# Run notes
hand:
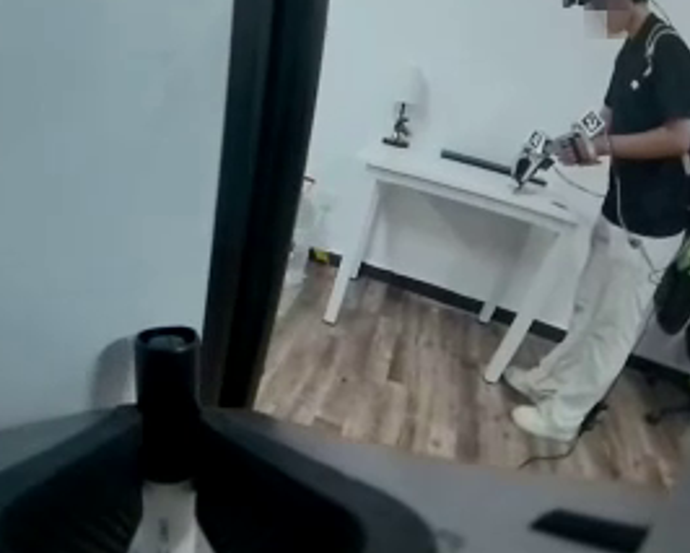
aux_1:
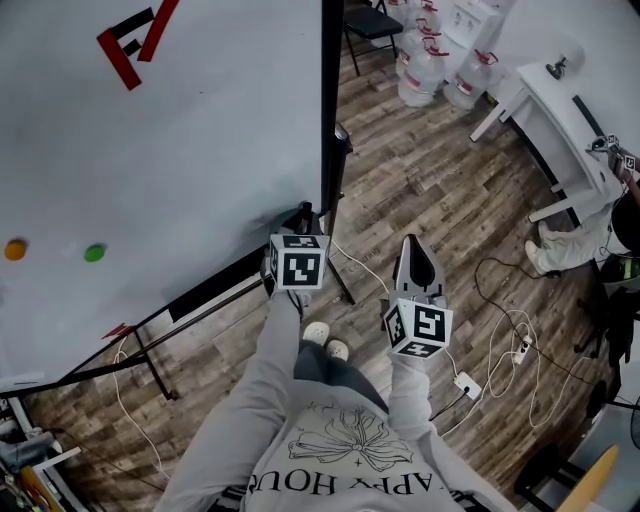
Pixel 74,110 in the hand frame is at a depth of 6 cm.
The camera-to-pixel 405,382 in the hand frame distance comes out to 170 cm.
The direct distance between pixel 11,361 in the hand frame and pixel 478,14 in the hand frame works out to 224 cm.
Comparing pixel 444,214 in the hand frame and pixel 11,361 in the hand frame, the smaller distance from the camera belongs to pixel 11,361 in the hand frame.
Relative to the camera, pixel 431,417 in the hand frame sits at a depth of 157 cm.
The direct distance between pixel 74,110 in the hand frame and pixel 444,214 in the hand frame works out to 225 cm.
